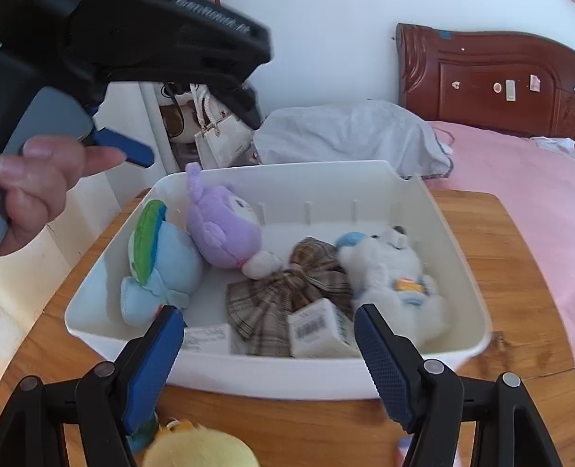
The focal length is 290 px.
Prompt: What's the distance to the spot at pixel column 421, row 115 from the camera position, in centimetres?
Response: approx. 91.8 centimetres

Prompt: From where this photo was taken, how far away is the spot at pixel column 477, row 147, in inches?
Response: approx. 30.1 inches

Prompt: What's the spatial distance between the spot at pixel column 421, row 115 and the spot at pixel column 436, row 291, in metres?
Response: approx. 0.932 metres

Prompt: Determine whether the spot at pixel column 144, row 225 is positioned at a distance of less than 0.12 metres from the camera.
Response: no

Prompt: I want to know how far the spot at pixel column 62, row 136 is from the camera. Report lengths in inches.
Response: approx. 3.1 inches

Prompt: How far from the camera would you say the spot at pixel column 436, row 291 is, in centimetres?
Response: approx. 20.9 centimetres

